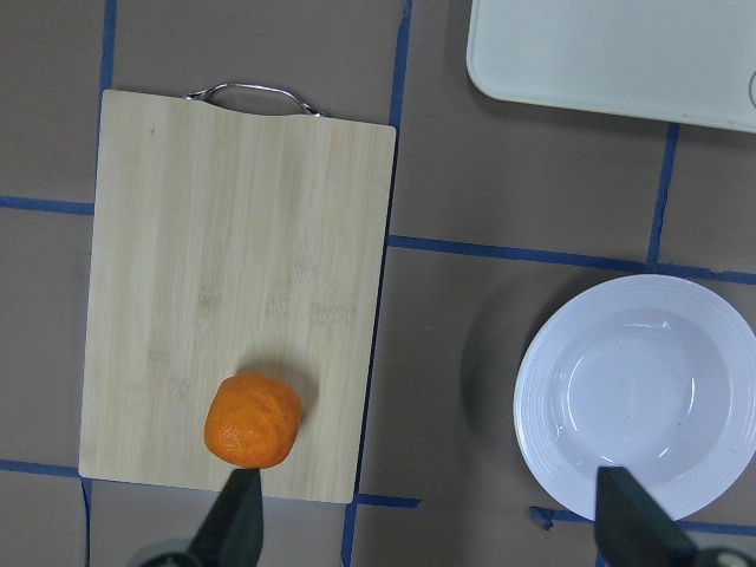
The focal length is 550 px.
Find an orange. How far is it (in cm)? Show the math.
Pixel: (253, 421)
Edge pixels: (212, 404), (295, 438)
Apparent size = √((295 − 212)² + (438 − 404)²) = 90 px
Actual size ≈ 6.9 cm
Depth = focal length × actual size / apparent size = 550 × 6.9 / 90 = 42.2 cm
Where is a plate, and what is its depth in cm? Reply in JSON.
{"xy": [632, 399], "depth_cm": 50.0}
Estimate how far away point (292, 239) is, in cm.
46.3
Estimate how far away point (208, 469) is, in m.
0.486
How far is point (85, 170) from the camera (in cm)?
46.3
